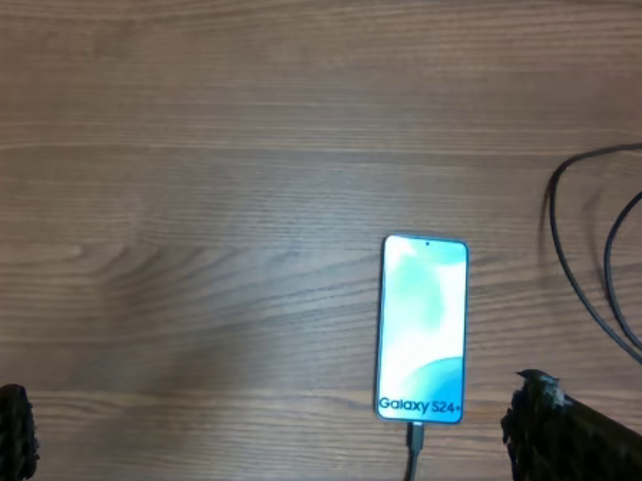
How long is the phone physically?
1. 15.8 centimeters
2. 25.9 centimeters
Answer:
1.
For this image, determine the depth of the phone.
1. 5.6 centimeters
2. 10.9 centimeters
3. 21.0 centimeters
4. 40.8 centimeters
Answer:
4.
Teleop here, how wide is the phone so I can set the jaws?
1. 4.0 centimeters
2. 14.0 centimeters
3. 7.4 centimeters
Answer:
3.
